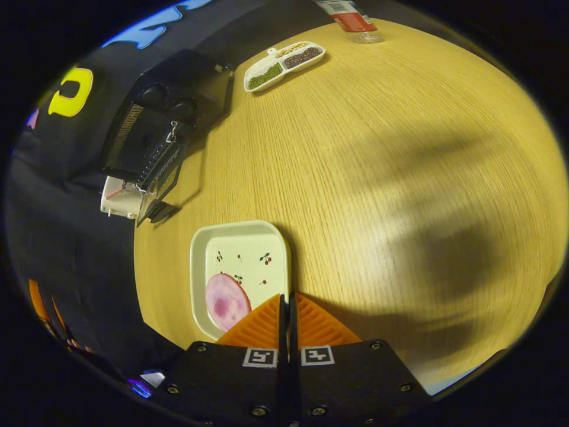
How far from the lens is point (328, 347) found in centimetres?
6.2

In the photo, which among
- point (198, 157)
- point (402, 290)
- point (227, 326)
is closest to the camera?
point (402, 290)

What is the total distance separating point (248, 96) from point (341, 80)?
168mm

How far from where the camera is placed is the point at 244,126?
0.774 feet

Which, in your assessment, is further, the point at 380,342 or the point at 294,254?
the point at 294,254

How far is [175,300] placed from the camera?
0.847 feet

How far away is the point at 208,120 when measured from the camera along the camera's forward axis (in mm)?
280

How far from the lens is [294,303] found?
11.6 centimetres

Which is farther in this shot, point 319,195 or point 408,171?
point 319,195

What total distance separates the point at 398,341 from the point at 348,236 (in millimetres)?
98

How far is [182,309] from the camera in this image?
241 mm

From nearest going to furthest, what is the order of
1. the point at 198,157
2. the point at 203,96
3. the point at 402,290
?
the point at 402,290
the point at 203,96
the point at 198,157

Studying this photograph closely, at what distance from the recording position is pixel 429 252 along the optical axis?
0.298 ft

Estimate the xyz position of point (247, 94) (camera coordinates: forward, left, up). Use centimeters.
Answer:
(26.4, 6.4, 23.4)

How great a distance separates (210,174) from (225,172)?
3.9 centimetres

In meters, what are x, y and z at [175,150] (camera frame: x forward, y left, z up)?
(0.283, 0.194, 0.129)

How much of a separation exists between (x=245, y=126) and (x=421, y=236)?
251mm

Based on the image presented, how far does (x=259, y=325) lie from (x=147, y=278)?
45.4 centimetres

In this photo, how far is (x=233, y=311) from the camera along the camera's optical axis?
16.1cm

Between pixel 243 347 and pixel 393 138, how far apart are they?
17.6 centimetres

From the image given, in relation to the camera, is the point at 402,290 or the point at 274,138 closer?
the point at 402,290

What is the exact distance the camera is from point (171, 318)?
0.869 feet

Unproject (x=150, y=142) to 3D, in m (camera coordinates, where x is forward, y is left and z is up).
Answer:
(0.383, 0.359, 0.221)
